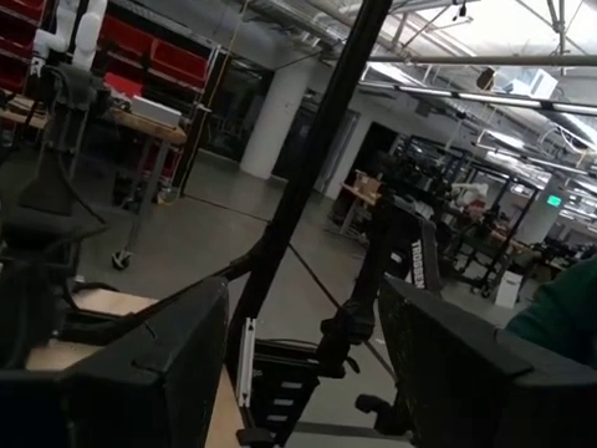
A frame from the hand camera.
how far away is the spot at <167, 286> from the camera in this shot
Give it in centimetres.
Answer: Close to 275.7 centimetres.
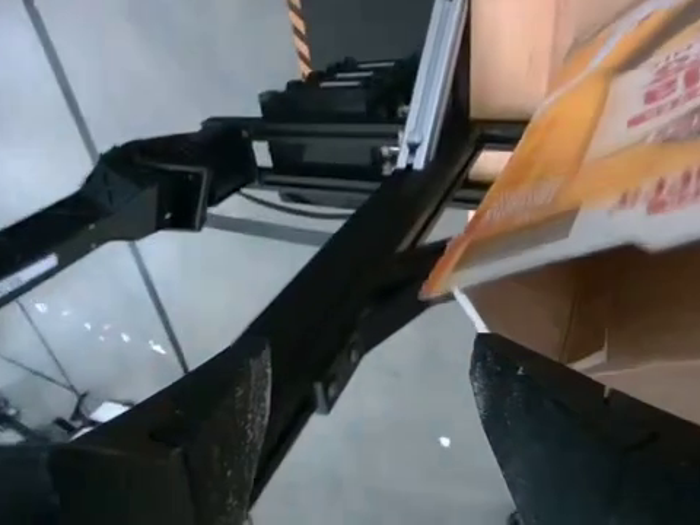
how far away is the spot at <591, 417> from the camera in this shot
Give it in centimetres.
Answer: Close to 6.8 centimetres.
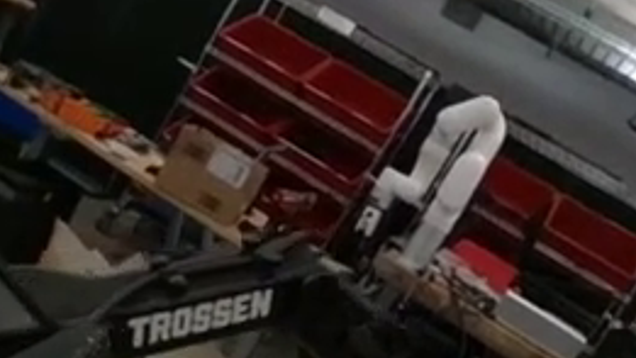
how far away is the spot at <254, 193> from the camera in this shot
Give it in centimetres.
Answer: Close to 295.9 centimetres.
